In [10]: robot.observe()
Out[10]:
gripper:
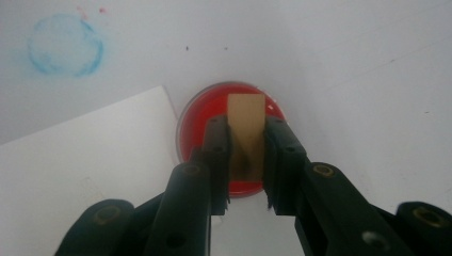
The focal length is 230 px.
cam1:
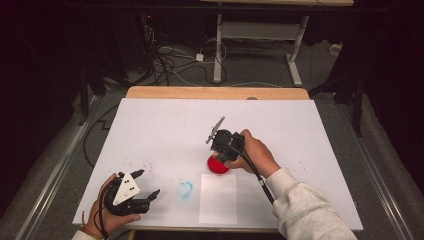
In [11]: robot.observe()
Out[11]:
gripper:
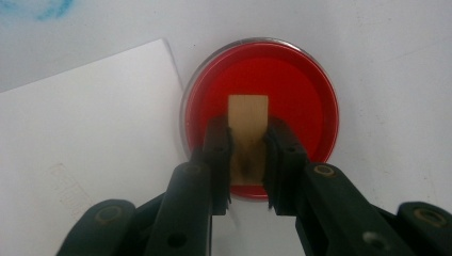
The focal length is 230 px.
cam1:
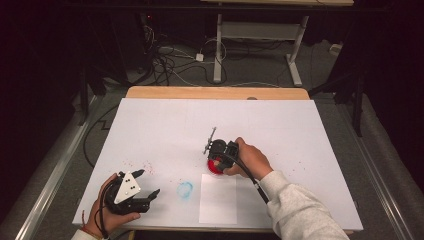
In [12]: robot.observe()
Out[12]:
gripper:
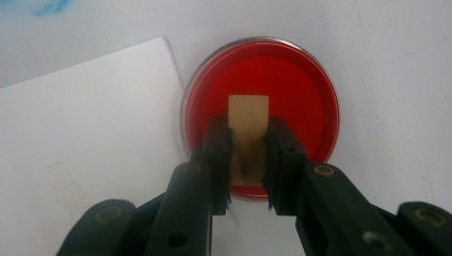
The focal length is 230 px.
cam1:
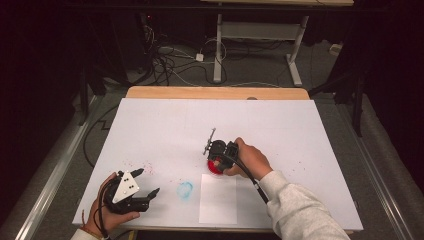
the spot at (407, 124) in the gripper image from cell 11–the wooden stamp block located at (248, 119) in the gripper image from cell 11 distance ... 10.9 cm
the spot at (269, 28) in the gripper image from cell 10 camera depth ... 18.2 cm
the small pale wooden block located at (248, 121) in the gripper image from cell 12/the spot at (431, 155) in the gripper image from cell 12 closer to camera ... The small pale wooden block located at (248, 121) in the gripper image from cell 12
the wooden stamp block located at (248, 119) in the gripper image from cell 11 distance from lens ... 9.1 cm
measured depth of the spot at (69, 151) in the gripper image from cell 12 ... 11.5 cm
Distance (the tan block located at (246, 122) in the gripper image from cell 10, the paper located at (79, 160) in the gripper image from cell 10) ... 12.8 cm
